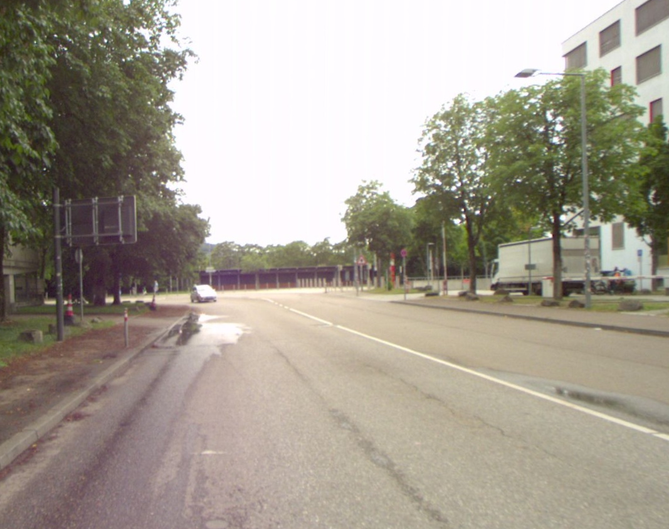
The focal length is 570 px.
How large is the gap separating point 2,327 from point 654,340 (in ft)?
58.5

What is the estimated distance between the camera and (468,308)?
2586 centimetres

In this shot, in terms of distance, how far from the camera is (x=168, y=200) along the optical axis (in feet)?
112

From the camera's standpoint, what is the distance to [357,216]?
49508mm

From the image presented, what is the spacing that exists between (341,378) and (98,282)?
3359 centimetres

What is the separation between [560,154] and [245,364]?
17.7 m

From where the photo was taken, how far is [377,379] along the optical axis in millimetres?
9899

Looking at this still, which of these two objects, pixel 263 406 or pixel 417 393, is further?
pixel 417 393

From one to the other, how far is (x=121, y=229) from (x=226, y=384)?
7.27 metres

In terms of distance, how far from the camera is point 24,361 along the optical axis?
11045 millimetres

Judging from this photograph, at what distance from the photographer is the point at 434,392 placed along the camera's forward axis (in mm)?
8775

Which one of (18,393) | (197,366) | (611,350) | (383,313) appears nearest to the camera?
(18,393)

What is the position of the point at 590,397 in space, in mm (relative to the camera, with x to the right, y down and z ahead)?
(3291, 1808, 8415)

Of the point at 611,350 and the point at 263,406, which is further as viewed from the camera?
the point at 611,350

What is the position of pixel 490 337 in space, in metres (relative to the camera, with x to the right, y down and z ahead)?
(3.83, 1.94, 15.87)

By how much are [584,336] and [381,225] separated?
3320 cm

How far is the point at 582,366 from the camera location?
11088mm

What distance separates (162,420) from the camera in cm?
693

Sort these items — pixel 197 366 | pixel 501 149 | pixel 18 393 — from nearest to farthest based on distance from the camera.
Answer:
1. pixel 18 393
2. pixel 197 366
3. pixel 501 149

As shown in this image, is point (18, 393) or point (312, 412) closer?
point (312, 412)

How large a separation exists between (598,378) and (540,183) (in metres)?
18.6

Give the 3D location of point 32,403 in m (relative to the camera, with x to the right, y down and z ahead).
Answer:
(-4.25, 1.94, 7.23)

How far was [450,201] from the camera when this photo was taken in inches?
1281
